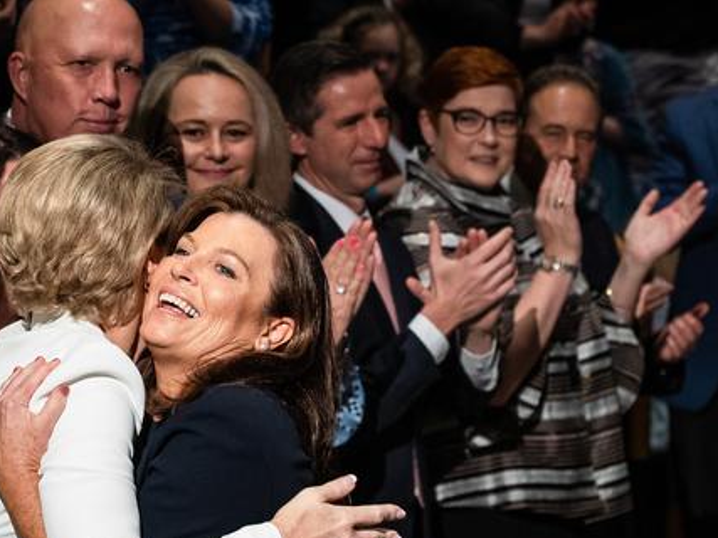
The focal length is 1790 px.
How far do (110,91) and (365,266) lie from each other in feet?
2.24

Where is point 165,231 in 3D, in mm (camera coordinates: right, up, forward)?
(-310, 61, 2862)

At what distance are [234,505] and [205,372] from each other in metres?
0.26

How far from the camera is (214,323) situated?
276 cm

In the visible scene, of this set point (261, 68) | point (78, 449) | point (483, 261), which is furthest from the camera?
point (261, 68)

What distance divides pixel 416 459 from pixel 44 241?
72.9 inches

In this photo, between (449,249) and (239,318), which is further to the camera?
(449,249)

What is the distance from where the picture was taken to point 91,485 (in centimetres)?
242

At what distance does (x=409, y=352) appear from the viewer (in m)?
4.23

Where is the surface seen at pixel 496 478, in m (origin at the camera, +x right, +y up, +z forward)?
(0.35, -0.54, 4.58)

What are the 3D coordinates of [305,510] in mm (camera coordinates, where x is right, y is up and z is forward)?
(-76, -343, 2536)

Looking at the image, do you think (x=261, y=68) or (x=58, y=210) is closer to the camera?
(x=58, y=210)

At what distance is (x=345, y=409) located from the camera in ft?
13.0

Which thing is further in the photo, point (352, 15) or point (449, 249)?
point (352, 15)

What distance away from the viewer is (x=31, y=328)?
2.79 metres

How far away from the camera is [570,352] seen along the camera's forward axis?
15.7 ft

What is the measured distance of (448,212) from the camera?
4737 mm

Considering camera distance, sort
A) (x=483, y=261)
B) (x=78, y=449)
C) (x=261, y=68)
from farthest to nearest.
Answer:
1. (x=261, y=68)
2. (x=483, y=261)
3. (x=78, y=449)

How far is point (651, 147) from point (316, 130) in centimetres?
249

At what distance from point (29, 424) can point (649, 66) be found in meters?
5.22

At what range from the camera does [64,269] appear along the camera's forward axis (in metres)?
2.73

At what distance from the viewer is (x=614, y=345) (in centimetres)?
497

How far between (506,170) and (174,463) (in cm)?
257
